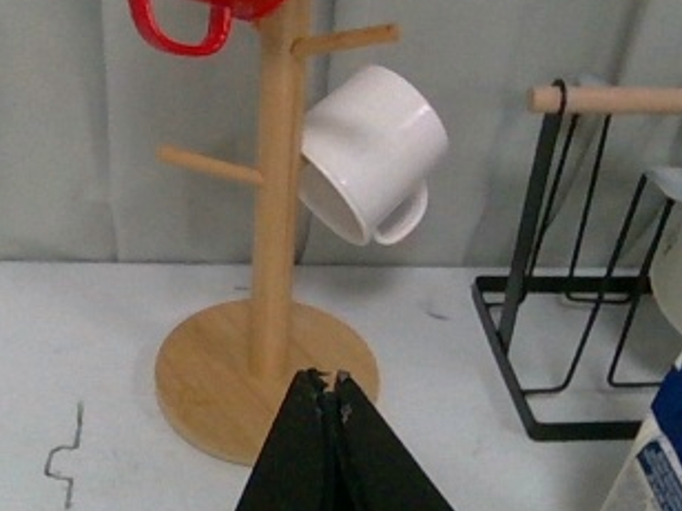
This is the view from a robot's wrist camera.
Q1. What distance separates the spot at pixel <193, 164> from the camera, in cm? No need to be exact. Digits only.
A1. 39

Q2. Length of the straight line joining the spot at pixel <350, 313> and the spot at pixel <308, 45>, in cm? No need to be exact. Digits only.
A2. 23

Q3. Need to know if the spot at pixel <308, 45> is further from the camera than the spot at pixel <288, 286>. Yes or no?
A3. No.

